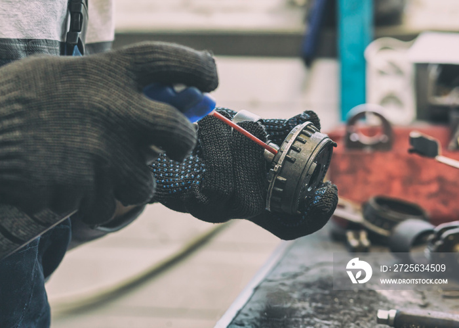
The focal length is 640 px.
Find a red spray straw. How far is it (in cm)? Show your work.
Position in the image: (243, 131)
Edge pixels: (212, 112), (277, 152)
Size in pixels = √((277 − 212)² + (152 − 112)²) = 76 px
Physical size ≈ 6.6 cm
Depth = focal length × physical size / size in pixels = 640 × 6.6 / 76 = 55.6 cm
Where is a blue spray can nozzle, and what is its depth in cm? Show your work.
Position in the image: (182, 99)
Edge pixels: (144, 87), (213, 109)
Size in pixels = √((213 − 144)² + (109 − 87)²) = 72 px
Physical size ≈ 5.4 cm
Depth = focal length × physical size / size in pixels = 640 × 5.4 / 72 = 48.0 cm
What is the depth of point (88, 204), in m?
0.47
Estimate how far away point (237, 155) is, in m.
0.55
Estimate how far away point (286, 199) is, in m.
0.53
